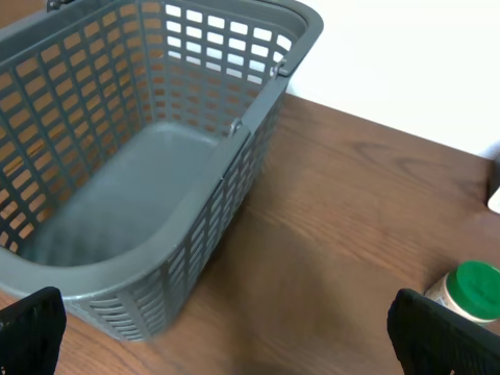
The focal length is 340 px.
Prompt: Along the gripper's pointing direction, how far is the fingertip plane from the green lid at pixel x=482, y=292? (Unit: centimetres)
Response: 22.6 centimetres

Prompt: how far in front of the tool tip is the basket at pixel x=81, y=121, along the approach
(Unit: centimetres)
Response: 39.5 centimetres

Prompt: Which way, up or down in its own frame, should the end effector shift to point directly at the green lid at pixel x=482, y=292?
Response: down

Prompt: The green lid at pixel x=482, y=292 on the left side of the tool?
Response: nope

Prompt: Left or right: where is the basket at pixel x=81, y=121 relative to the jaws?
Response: left

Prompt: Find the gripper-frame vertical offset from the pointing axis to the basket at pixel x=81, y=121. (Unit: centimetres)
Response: down by 5.3 centimetres

